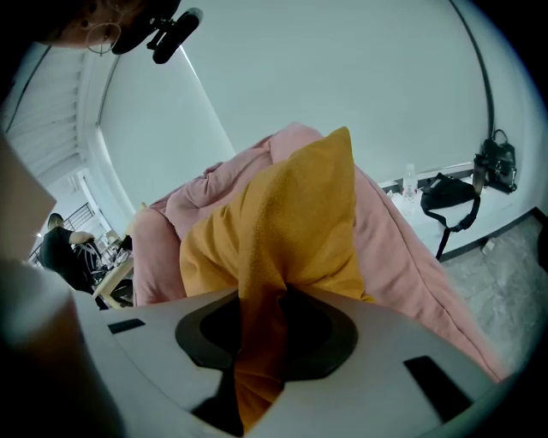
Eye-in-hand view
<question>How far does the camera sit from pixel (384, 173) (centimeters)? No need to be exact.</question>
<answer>50</answer>
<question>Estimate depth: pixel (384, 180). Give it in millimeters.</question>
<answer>515</answer>
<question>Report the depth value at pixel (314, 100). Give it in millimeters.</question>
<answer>404</answer>
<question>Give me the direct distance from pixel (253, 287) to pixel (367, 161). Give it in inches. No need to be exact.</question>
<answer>27</answer>
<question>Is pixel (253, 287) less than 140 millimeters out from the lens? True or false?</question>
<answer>True</answer>
